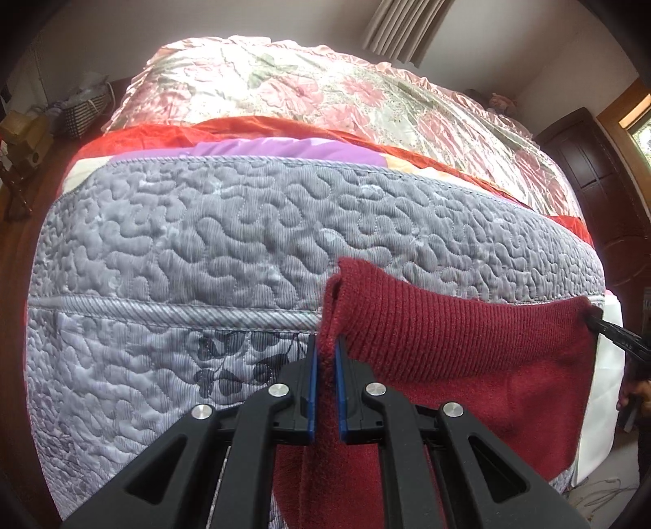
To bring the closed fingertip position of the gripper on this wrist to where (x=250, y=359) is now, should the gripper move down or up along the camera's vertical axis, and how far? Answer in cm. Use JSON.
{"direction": "down", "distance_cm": 2.5}

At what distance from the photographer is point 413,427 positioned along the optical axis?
0.055 meters

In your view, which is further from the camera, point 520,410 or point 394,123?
point 394,123

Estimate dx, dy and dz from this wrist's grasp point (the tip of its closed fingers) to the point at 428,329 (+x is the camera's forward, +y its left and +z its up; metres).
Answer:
(0.009, -0.063, 0.003)

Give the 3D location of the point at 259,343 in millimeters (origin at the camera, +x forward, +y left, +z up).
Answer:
(172, 48, -48)

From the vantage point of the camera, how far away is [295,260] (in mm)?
193

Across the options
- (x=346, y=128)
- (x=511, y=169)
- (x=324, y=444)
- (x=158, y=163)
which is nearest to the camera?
(x=324, y=444)

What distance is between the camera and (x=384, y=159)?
0.853 feet

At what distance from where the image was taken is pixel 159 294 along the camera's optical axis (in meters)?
0.156

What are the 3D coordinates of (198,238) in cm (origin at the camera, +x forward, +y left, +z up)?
(17.1, 9.6, 2.9)

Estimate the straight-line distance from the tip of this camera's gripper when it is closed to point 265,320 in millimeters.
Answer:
64

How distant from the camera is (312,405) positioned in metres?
0.071

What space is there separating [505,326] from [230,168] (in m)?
0.266

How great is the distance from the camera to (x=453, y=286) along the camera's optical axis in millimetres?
221

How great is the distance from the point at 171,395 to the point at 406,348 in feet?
0.552

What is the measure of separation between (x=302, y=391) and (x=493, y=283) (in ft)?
0.817

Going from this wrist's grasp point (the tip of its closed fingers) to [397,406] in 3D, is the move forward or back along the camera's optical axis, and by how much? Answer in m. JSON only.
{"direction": "back", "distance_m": 0.066}

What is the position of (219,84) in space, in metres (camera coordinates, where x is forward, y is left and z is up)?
(0.495, 0.296, 0.536)

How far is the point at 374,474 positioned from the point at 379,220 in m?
0.199

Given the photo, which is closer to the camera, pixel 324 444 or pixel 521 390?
pixel 324 444

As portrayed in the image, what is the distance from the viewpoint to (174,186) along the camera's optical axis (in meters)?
0.183

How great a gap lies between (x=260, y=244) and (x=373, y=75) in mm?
919

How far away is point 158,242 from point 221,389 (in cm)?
12.1

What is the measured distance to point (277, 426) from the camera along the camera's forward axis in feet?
0.203

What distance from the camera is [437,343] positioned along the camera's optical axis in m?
0.139

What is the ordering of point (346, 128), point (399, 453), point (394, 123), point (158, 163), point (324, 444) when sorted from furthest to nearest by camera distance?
point (394, 123) → point (346, 128) → point (158, 163) → point (324, 444) → point (399, 453)

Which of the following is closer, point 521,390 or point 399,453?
point 399,453
